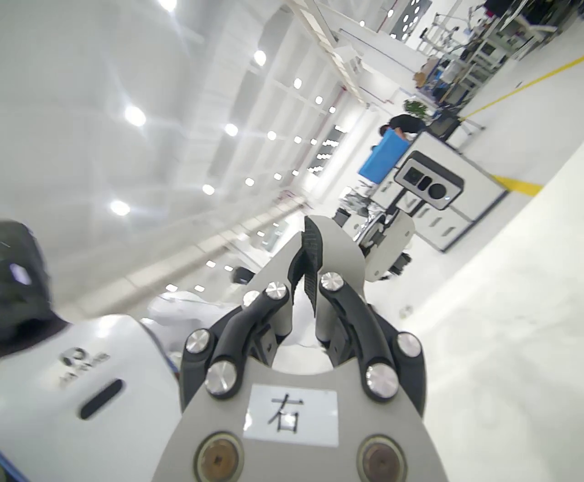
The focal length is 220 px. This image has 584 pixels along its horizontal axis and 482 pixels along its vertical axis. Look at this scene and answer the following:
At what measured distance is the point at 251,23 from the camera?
3.00 meters

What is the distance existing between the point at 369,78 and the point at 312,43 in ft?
8.06

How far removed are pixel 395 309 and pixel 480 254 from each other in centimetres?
201.2

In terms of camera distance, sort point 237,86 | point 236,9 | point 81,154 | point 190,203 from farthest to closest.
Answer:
point 190,203
point 237,86
point 236,9
point 81,154

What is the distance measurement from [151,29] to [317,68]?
372.1 cm

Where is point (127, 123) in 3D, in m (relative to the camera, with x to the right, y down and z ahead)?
(-2.176, -1.383, 2.583)

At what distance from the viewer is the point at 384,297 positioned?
2.66 meters

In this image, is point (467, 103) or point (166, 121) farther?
point (467, 103)

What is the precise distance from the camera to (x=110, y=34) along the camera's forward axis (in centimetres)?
189.6

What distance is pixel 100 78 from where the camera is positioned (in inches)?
81.84

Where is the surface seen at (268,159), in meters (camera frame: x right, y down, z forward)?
(-0.708, -1.857, 5.553)

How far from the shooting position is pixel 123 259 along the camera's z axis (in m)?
3.76

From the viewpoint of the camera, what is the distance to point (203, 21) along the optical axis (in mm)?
2503

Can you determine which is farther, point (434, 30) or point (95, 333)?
point (434, 30)

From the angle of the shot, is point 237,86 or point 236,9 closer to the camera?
point 236,9

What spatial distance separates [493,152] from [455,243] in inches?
57.00

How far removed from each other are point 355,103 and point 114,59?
20.001 ft

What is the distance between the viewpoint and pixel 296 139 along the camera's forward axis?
6048 mm

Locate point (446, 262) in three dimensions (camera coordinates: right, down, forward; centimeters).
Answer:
(135.5, 27.8, 191.9)

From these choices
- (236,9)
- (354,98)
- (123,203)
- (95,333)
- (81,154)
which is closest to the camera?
(95,333)

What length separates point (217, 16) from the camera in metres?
2.59

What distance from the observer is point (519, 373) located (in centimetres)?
23.9

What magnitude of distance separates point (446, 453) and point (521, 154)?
268.0 centimetres
